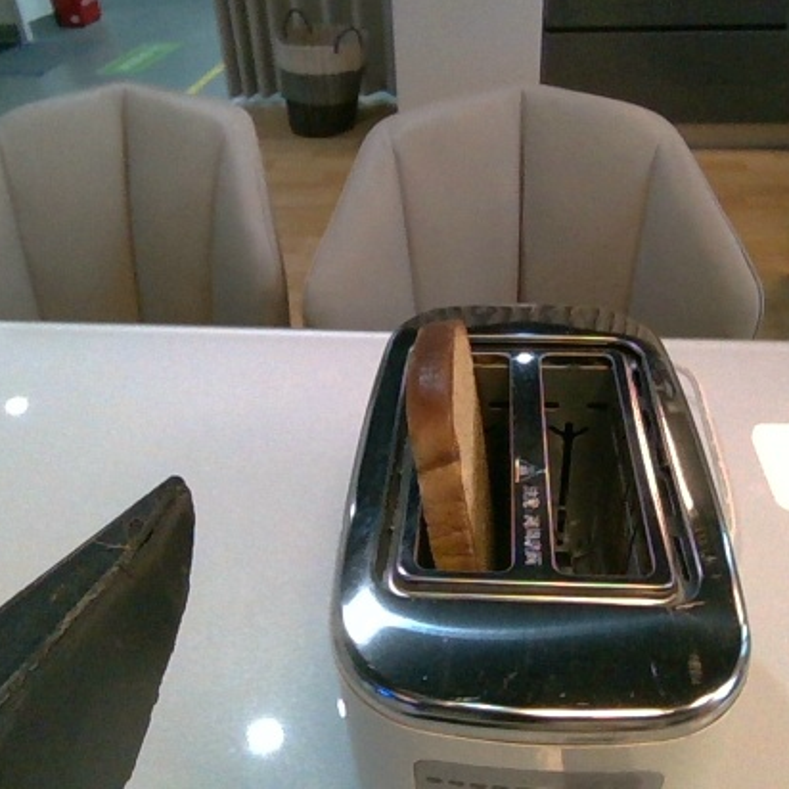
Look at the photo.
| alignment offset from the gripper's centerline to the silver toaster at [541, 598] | 1.1 inches right, then 5.8 inches down. |
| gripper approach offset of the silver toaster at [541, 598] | 4.4 inches. |
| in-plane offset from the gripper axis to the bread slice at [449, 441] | 0.2 inches left, then 4.5 inches down. |
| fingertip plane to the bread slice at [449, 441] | 6.4 inches. |
